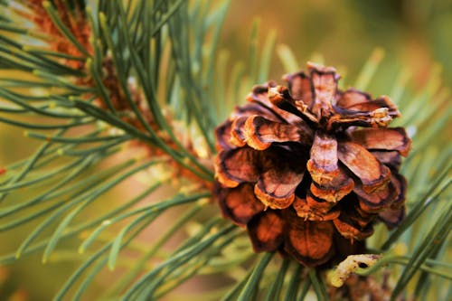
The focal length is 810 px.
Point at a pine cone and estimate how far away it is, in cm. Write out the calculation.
Pixel: (311, 166)
Endpoints: (215, 166), (398, 168)
Size in the image = sqrt((398 - 215)^2 + (168 - 166)^2) = 183 px
Physical size ≈ 4.2 cm
Distance from the camera = focal length * physical size / size in the image = 810 * 4.2 / 183 = 18.6 cm
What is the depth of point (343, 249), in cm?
19.1
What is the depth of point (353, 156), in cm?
18.3
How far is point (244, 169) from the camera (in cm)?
19.0
